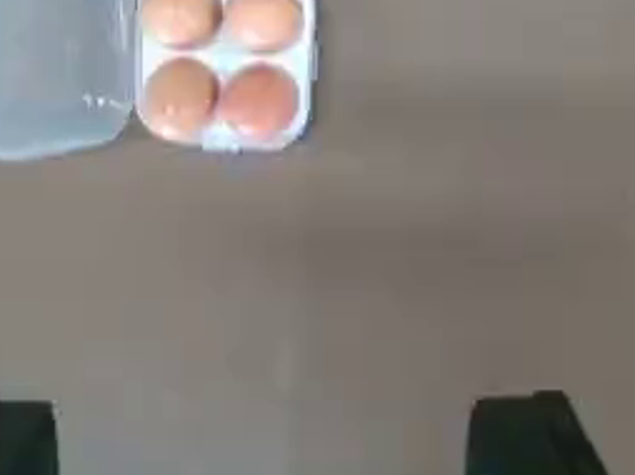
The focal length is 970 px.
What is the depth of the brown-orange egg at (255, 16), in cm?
55.6
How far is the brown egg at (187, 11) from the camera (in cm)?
52.9
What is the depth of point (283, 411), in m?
0.628
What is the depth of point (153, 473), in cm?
64.5
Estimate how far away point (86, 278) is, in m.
0.622
